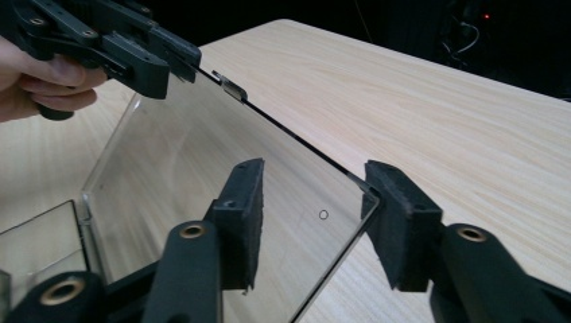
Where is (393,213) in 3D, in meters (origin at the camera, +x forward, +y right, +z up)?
(0.076, 0.028, -0.014)

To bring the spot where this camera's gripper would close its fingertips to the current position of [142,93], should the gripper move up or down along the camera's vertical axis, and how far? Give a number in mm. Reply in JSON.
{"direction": "up", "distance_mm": 50}

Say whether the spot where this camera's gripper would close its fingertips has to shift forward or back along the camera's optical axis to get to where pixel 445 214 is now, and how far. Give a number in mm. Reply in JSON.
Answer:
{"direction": "forward", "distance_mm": 104}

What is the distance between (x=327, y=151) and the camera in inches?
11.15

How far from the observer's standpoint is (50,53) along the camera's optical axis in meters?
0.18

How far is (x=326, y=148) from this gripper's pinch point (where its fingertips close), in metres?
0.18

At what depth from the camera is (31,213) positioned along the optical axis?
0.873 feet

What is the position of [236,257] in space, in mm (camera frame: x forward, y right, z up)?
(69, -11, -23)

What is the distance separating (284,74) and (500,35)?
1.51m

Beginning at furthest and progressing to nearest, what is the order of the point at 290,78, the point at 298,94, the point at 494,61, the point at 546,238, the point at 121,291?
the point at 494,61 → the point at 290,78 → the point at 298,94 → the point at 546,238 → the point at 121,291

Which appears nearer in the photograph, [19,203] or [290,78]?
[19,203]

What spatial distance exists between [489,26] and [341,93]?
1512 millimetres

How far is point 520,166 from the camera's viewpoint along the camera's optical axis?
243mm

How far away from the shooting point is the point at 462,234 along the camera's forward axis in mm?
66

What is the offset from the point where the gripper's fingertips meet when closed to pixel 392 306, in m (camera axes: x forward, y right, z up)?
(0.062, 0.055, -0.080)

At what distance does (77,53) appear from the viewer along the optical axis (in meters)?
0.19

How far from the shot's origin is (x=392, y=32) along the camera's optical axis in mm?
1294

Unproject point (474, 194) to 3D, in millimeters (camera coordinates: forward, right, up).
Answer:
(227, 148, -26)

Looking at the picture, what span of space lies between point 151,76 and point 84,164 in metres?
0.20

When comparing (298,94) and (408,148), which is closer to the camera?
(408,148)

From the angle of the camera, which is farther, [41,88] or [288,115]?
[288,115]

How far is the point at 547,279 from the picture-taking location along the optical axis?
0.18m

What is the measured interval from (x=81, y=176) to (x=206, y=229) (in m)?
0.30

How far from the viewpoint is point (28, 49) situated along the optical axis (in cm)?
18.1

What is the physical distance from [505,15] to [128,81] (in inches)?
68.28

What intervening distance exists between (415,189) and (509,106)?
30.9 cm

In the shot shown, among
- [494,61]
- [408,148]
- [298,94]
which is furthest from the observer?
[494,61]
